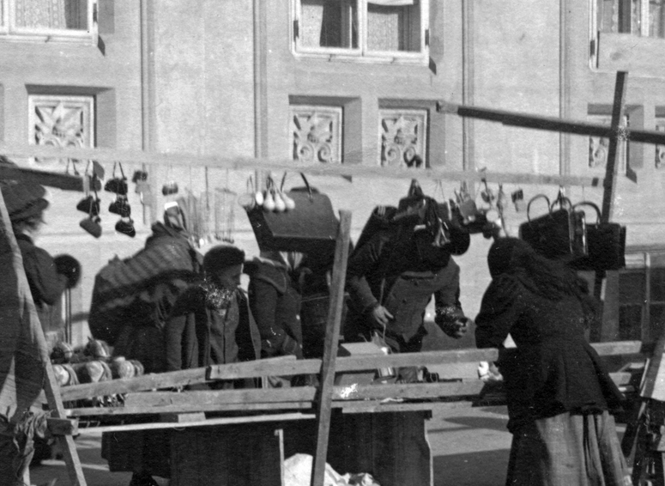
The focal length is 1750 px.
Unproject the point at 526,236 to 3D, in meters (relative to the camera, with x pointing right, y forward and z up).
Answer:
(0.97, 8.79, 0.03)

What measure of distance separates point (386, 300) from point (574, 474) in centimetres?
237

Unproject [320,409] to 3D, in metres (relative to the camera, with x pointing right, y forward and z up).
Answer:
(-0.05, 7.77, -0.74)

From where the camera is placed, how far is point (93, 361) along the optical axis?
305 inches

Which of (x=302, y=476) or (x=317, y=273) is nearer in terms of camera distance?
(x=302, y=476)

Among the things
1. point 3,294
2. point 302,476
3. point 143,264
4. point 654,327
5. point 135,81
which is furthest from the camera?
point 654,327

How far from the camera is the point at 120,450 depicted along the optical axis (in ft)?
29.7

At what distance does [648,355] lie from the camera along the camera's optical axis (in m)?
9.13

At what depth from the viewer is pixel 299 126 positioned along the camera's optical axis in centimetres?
1332

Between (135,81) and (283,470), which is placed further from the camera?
(135,81)

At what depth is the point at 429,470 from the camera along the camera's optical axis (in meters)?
8.46

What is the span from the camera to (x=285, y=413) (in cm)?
792

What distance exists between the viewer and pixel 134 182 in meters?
8.47

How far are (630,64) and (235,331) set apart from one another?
2.61 metres

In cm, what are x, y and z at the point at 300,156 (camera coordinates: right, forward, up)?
(-24, 1331, 65)

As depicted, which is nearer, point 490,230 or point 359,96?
point 490,230

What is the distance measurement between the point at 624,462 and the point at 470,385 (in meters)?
1.03

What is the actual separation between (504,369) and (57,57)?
196 inches

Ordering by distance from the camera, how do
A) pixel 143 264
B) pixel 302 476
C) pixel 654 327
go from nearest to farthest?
1. pixel 302 476
2. pixel 143 264
3. pixel 654 327

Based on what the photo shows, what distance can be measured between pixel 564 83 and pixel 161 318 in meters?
5.92

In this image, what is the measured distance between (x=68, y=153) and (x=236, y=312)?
2.82 metres

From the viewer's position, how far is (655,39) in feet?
29.9

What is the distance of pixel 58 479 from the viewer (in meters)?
10.4
